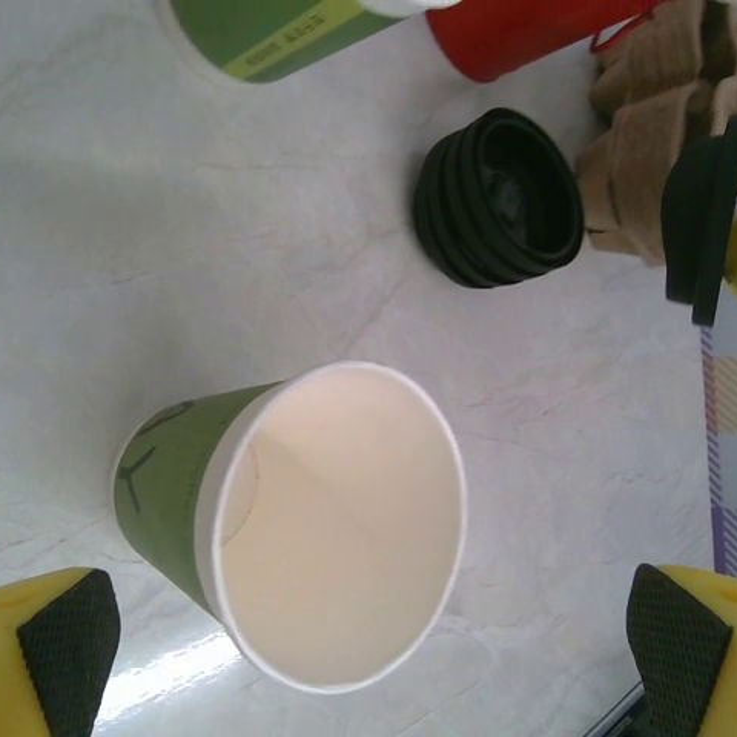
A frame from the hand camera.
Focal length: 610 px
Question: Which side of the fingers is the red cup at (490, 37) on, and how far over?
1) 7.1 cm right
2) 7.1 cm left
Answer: 1) 7.1 cm right

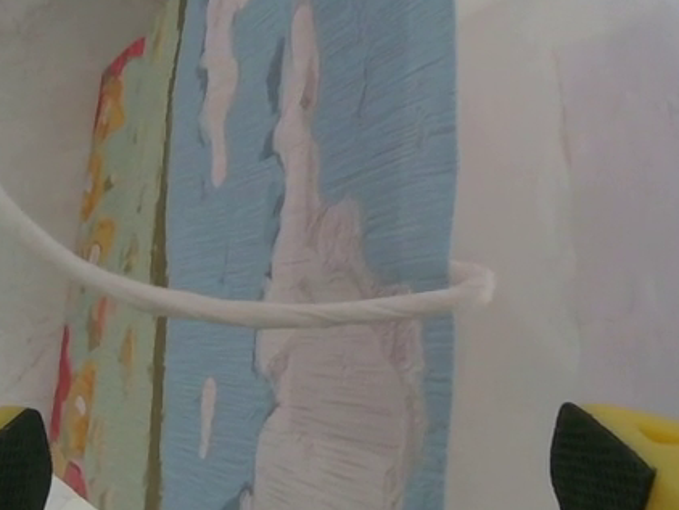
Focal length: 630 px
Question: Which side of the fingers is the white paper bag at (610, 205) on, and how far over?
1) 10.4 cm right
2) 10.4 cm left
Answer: 1) 10.4 cm right

